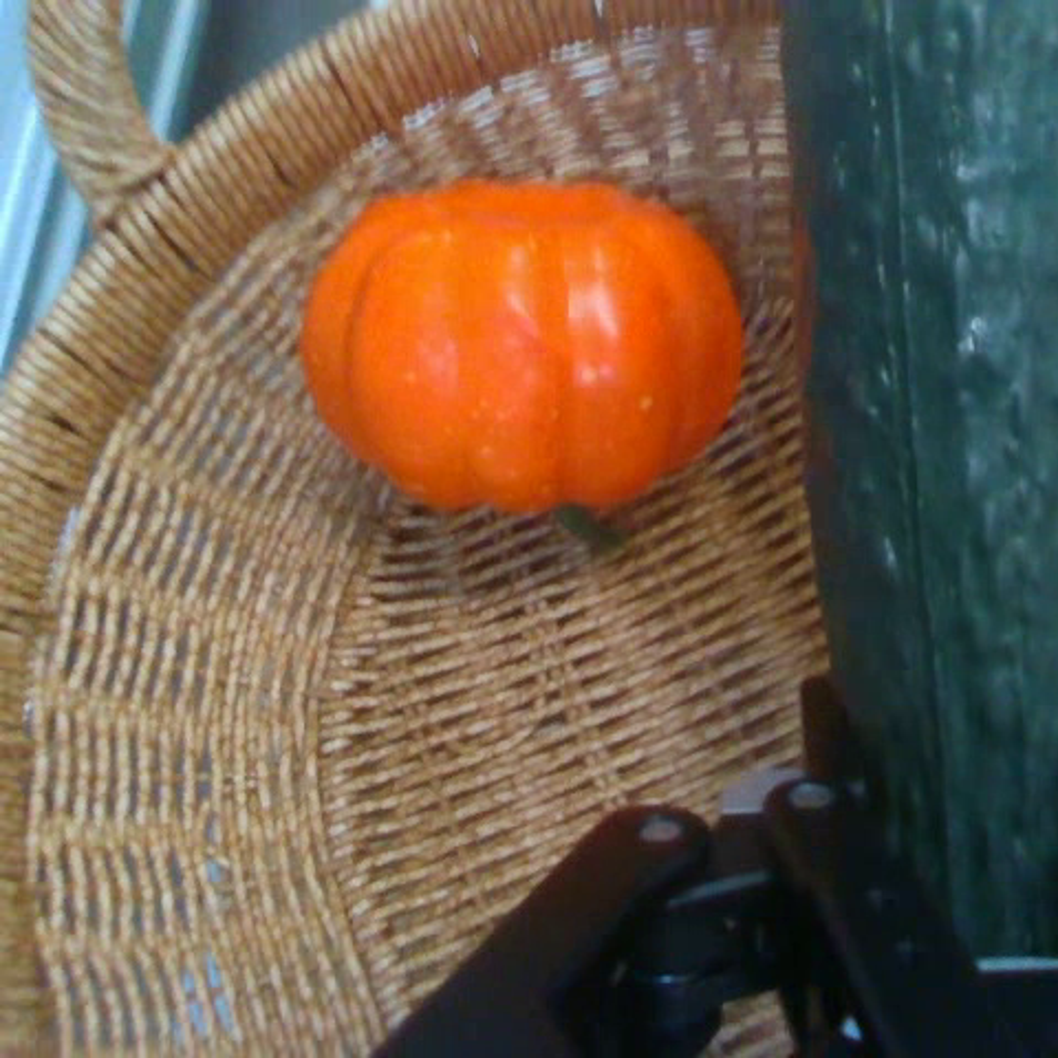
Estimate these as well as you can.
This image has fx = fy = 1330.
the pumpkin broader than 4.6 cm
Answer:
Yes.
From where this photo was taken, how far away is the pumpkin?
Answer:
About 22.8 cm.
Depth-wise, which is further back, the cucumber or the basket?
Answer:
The basket.
